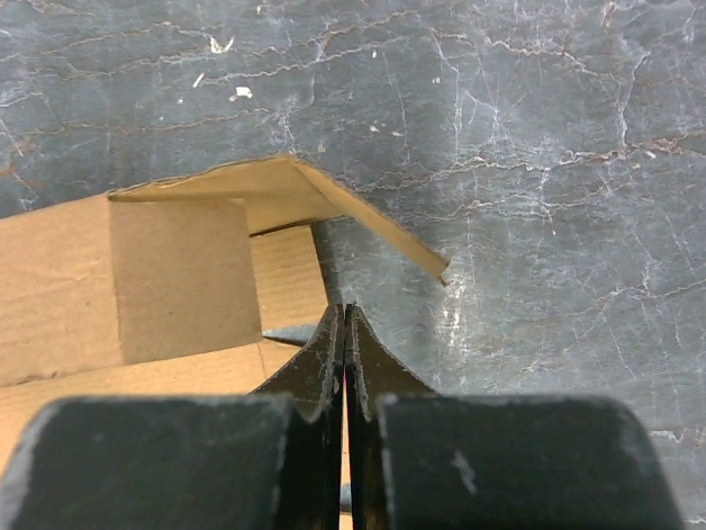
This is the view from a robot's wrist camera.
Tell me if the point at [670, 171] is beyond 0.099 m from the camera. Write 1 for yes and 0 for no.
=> 1
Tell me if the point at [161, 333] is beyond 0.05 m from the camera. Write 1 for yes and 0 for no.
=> 1
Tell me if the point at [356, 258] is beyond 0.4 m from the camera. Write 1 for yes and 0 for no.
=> 0
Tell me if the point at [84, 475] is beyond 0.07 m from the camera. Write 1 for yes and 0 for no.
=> 0
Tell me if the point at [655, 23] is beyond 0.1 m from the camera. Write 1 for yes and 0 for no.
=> 1
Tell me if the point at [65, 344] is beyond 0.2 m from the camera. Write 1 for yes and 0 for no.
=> 0
